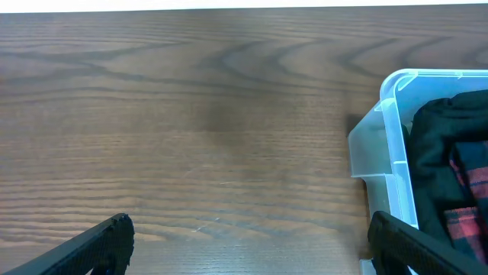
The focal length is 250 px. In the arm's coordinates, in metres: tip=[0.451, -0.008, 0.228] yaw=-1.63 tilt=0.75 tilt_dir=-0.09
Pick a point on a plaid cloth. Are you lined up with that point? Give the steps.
Plaid cloth: at (467, 218)
Where the gripper would land if it went straight down: (238, 216)
Error right in the picture ≈ 0.202 m
Error up in the picture ≈ 0.001 m
Picture right, in the arm's axes = (cos(yaw), sin(yaw)) = (cos(-1.63), sin(-1.63)) = (-0.059, -0.998)
Picture up, in the arm's axes = (-sin(yaw), cos(yaw)) = (0.998, -0.059)
Move = error right * picture right + error up * picture up = 0.202 * (-0.059, -0.998) + 0.001 * (0.998, -0.059) = (-0.011, -0.202) m
Goal = tip + move = (0.451, -0.008) + (-0.011, -0.202) = (0.440, -0.210) m
Distance to move = sqrt((-0.011)^2 + (-0.202)^2) = 0.202 m
Lined up (within 0.02 m)? 0.202 >= 0.02, so no
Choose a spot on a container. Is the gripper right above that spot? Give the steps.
Container: at (414, 86)
Where the gripper would land if it went straight down: (238, 216)
Error right in the picture ≈ 0.166 m
Error up in the picture ≈ 0.122 m
Picture right, in the arm's axes = (cos(yaw), sin(yaw)) = (cos(-1.63), sin(-1.63)) = (-0.059, -0.998)
Picture up, in the arm's axes = (-sin(yaw), cos(yaw)) = (0.998, -0.059)
Move = error right * picture right + error up * picture up = 0.166 * (-0.059, -0.998) + 0.122 * (0.998, -0.059) = (0.112, -0.173) m
Goal = tip + move = (0.451, -0.008) + (0.112, -0.173) = (0.563, -0.181) m
Distance to move = sqrt(0.112^2 + (-0.173)^2) = 0.206 m
Lined up (within 0.02 m)? 0.206 >= 0.02, so no
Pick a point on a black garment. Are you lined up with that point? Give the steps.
Black garment: at (451, 118)
Where the gripper would land if it went straight down: (238, 216)
Error right in the picture ≈ 0.220 m
Error up in the picture ≈ 0.100 m
Picture right, in the arm's axes = (cos(yaw), sin(yaw)) = (cos(-1.63), sin(-1.63)) = (-0.059, -0.998)
Picture up, in the arm's axes = (-sin(yaw), cos(yaw)) = (0.998, -0.059)
Move = error right * picture right + error up * picture up = 0.220 * (-0.059, -0.998) + 0.100 * (0.998, -0.059) = (0.087, -0.225) m
Goal = tip + move = (0.451, -0.008) + (0.087, -0.225) = (0.538, -0.233) m
Distance to move = sqrt(0.087^2 + (-0.225)^2) = 0.241 m
Lined up (within 0.02 m)? 0.241 >= 0.02, so no
